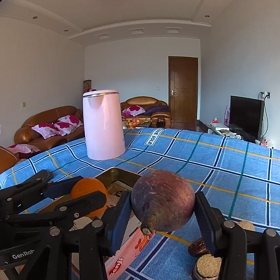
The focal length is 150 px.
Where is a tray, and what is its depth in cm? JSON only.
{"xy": [121, 171], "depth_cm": 30.8}
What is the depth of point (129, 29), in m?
2.766
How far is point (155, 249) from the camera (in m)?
0.181
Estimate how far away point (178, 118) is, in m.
4.414
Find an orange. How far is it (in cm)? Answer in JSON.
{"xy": [88, 189], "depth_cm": 14.5}
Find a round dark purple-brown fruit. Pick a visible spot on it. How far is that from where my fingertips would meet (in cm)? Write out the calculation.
Where the fingertips would meet: at (163, 197), depth ≈ 12.9 cm
Round dark purple-brown fruit: at (162, 204), depth ≈ 9.4 cm
Forward = object depth - fingertip depth = 9.4 - 12.9 = -3.5 cm
Right of the fingertips ≈ 0.0 cm
Down from the fingertips ≈ -0.5 cm
Straight-line distance = √(forward² + right² + down²) = √((-3.5)² + 0.0² + (-0.5)²) = 3.5 cm
